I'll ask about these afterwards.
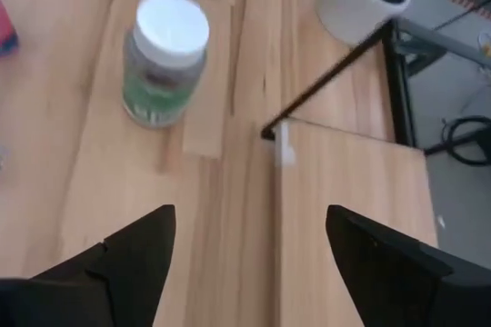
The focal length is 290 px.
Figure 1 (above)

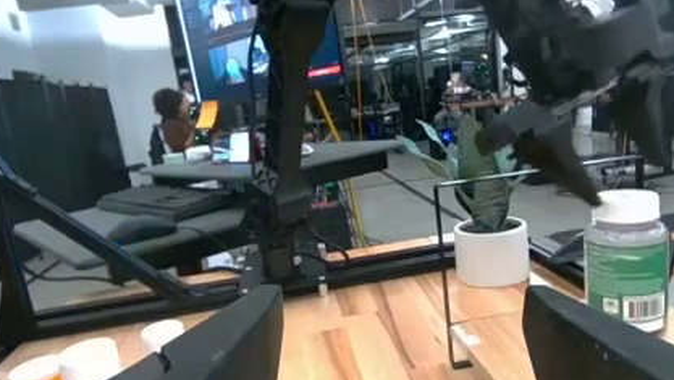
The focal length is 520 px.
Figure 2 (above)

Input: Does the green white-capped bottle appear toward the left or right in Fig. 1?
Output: left
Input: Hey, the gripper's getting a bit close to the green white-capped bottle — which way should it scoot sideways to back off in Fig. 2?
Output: left
